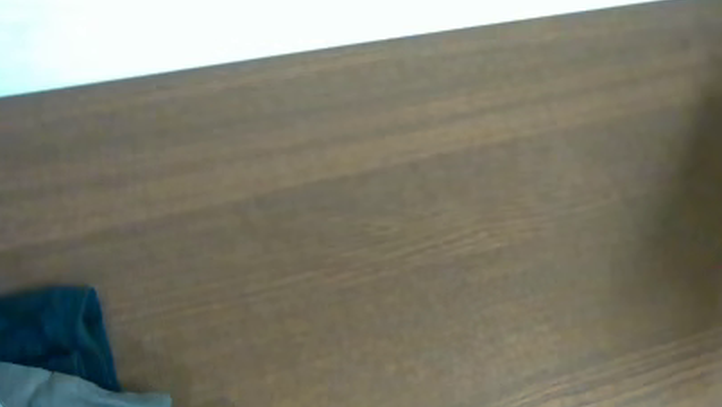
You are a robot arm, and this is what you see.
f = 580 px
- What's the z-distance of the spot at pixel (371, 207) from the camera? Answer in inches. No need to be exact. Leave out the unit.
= 21
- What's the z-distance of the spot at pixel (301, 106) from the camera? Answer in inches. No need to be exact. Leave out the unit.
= 23
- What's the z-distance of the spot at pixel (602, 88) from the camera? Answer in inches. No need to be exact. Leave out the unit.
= 24
